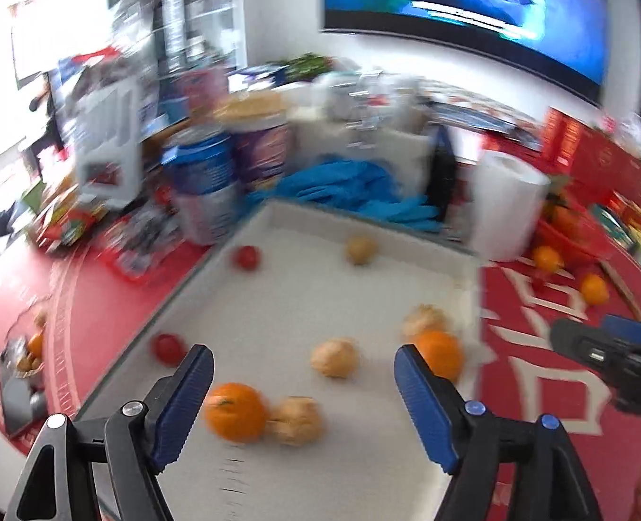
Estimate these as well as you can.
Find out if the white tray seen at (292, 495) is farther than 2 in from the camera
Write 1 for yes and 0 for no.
1
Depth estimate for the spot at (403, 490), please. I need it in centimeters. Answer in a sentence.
Looking through the camera, the spot at (403, 490) is about 12.4 cm away.
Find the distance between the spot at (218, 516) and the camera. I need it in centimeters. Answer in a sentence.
In camera coordinates, the spot at (218, 516) has a depth of 10.7 cm.
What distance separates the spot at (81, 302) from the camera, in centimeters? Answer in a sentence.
The camera is separated from the spot at (81, 302) by 21.9 cm.
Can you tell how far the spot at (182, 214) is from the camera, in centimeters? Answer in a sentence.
Along the camera's viewing axis, the spot at (182, 214) is 25.8 cm out.
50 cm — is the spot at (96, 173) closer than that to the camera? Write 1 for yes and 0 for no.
1
